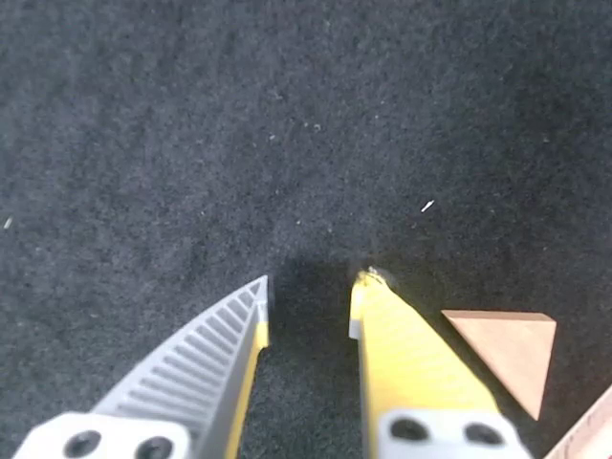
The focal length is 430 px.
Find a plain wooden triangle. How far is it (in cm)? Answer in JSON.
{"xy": [507, 349], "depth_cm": 13.3}
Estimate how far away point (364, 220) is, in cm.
12.9
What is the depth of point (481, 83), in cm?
12.3
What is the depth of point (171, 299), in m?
0.130
